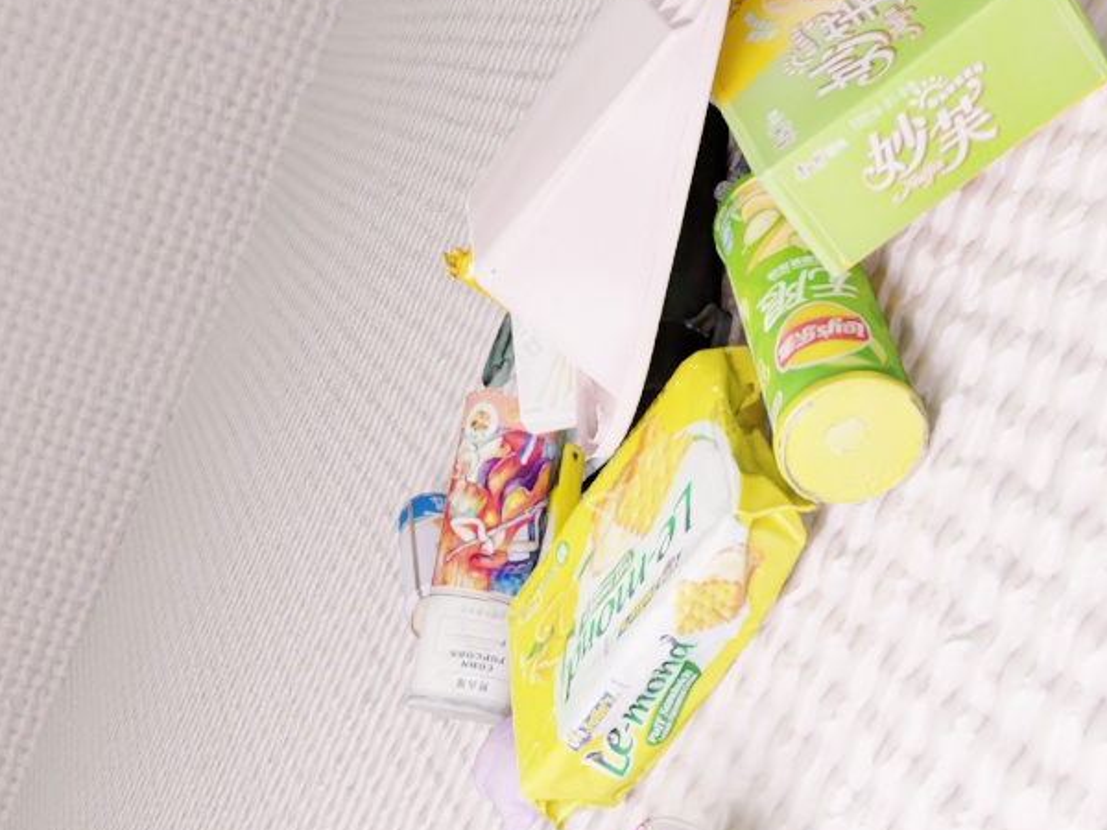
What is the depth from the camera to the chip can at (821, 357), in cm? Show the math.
Opposite edges: (741, 169), (853, 502)
Physical span parallel to the image plane ≈ 17.7 cm
Span in pixels = √((853 - 741)² + (502 - 169)²) = 351 px
Focal length ≈ 1690 px
Distance = focal length · physical span / span in pixels = 1690 · 17.7 / 351 = 85.2 cm
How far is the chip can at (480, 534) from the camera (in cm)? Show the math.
Opposite edges: (504, 389), (436, 711)
Physical span parallel to the image plane ≈ 21.9 cm
Span in pixels = √((504 - 436)² + (711 - 389)²) = 329 px
Distance = focal length · physical span / span in pixels = 1690 · 21.9 / 329 = 112.5 cm
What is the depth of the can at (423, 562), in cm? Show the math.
Opposite edges: (429, 492), (410, 634)
Physical span parallel to the image plane ≈ 10.8 cm
Span in pixels = √((429 - 410)² + (634 - 492)²) = 143 px
Distance = focal length · physical span / span in pixels = 1690 · 10.8 / 143 = 127.6 cm
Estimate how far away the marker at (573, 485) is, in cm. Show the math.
Opposite edges: (576, 443), (555, 528)
Physical span parallel to the image plane ≈ 5.9 cm
Span in pixels = √((576 - 555)² + (528 - 443)²) = 88 px
Distance = focal length · physical span / span in pixels = 1690 · 5.9 / 88 = 113.3 cm
